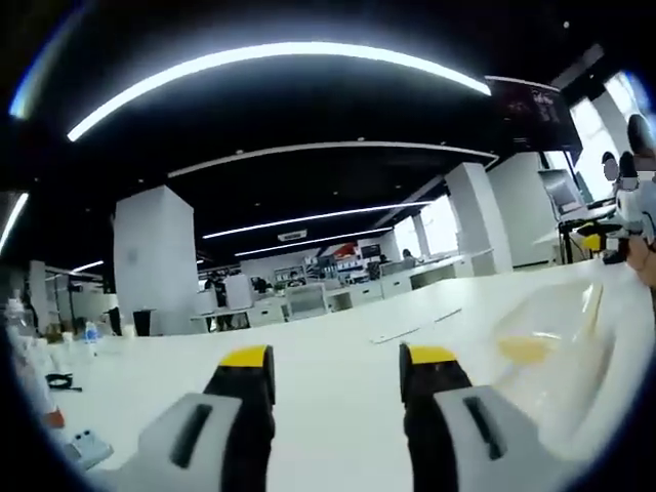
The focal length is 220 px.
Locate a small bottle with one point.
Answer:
(90, 335)

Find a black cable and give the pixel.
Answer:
[62,382]

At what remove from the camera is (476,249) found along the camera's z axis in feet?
12.074

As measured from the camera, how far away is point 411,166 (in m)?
3.775

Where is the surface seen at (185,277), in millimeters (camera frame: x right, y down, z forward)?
(-2093, 451, 2525)

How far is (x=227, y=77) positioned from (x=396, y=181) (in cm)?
374.3

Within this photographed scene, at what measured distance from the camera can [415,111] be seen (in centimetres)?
233.2

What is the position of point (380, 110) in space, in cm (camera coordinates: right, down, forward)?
(59.8, -168.5, 227.4)

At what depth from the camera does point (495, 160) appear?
3.591m

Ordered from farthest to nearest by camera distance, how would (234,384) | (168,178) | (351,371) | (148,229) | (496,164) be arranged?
(496,164)
(168,178)
(148,229)
(351,371)
(234,384)

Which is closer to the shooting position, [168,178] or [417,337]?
[417,337]

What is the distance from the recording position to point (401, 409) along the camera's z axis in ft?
0.646

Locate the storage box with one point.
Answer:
(559, 353)

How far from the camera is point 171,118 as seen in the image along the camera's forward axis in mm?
1502

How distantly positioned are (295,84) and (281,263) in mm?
3983

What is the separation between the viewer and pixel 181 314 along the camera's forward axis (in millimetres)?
2156

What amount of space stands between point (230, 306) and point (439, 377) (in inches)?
101.20

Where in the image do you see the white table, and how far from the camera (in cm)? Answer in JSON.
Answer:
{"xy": [338, 353], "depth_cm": 46.8}

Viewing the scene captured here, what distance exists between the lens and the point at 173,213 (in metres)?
2.485

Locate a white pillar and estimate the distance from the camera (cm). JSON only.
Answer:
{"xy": [154, 261], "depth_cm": 201.6}

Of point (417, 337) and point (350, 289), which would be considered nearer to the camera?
point (417, 337)

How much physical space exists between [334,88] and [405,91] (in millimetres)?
864
